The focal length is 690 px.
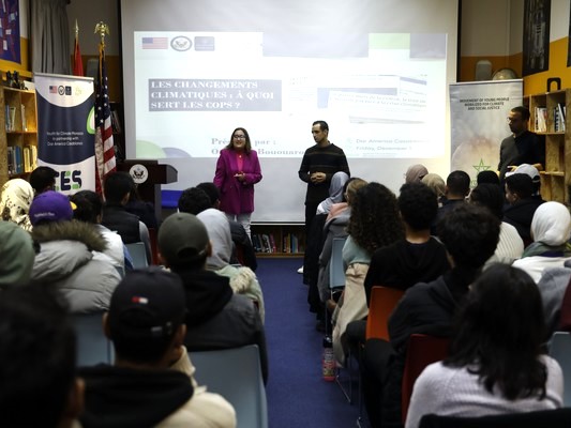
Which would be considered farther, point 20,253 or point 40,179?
point 40,179

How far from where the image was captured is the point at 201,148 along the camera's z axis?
27.4 feet

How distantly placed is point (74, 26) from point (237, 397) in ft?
24.5

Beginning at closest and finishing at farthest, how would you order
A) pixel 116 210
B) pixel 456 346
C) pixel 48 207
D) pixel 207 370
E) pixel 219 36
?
pixel 456 346, pixel 207 370, pixel 48 207, pixel 116 210, pixel 219 36

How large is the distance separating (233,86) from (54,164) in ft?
8.47

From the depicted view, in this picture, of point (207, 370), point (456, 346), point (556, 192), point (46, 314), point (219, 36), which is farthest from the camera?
point (219, 36)

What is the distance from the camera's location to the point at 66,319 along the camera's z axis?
0.85m

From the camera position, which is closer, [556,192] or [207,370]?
[207,370]

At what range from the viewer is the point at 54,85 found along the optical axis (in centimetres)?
660

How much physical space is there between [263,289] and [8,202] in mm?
3009

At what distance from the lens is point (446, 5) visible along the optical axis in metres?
8.37

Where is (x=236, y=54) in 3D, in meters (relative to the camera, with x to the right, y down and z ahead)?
(-0.59, -1.92, 8.29)

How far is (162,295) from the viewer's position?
57.2 inches

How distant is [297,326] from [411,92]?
4.00m

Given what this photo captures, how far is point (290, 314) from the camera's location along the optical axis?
5.91 metres

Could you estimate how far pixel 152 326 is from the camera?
1.42m

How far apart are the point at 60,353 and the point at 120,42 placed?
798 centimetres

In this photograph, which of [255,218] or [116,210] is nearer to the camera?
[116,210]

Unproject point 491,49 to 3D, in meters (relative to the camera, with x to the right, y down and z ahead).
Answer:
(2.64, -2.11, 8.87)

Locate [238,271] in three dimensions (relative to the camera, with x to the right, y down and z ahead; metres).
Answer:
(-0.20, 0.24, 2.93)

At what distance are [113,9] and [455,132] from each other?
443 cm

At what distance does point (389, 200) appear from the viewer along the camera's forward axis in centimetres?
365

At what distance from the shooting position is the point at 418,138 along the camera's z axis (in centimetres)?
845
